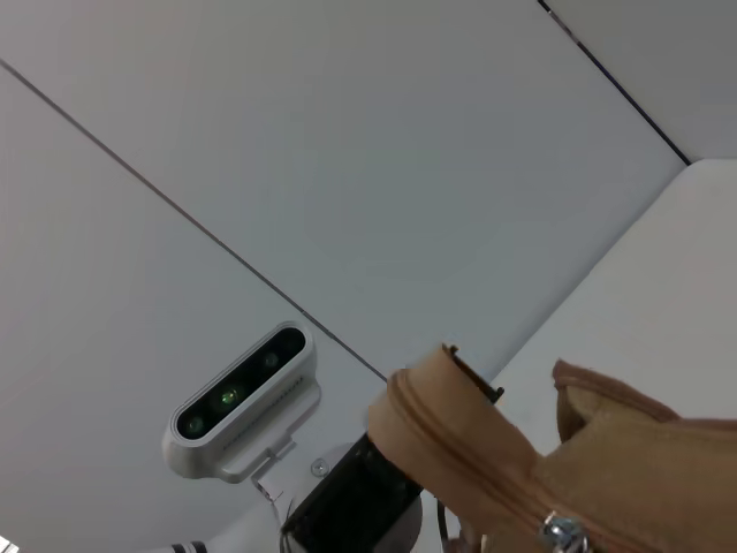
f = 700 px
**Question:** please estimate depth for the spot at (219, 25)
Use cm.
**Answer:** I'd say 66.2cm.

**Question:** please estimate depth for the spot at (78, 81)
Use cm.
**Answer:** I'd say 65.1cm.

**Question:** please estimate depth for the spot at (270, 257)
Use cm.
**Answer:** I'd say 71.5cm.

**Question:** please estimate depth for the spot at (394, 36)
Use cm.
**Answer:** I'd say 69.4cm.

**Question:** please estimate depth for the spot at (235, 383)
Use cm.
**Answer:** I'd say 36.5cm.

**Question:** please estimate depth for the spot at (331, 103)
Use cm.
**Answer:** I'd say 69.6cm.

